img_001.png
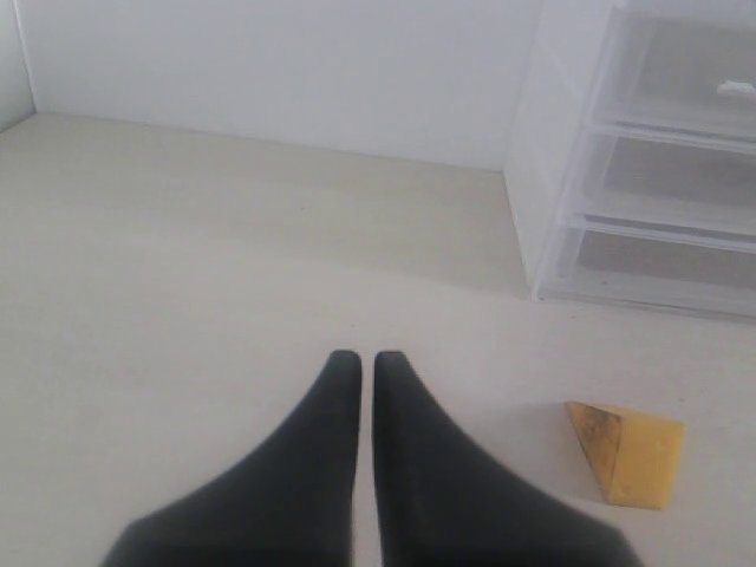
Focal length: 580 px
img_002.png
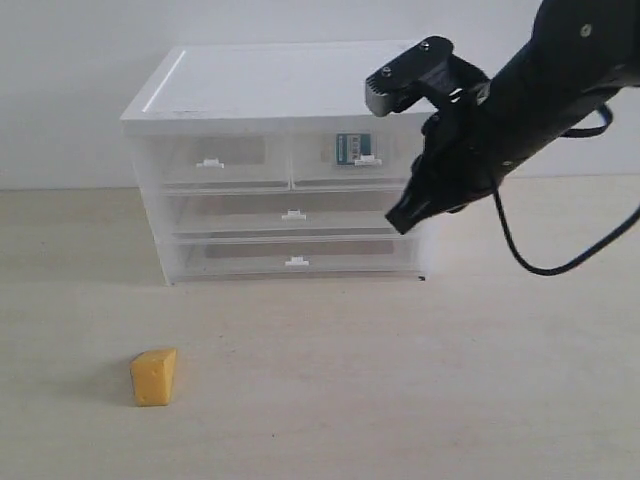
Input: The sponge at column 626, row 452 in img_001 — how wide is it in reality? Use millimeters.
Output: 52 millimeters
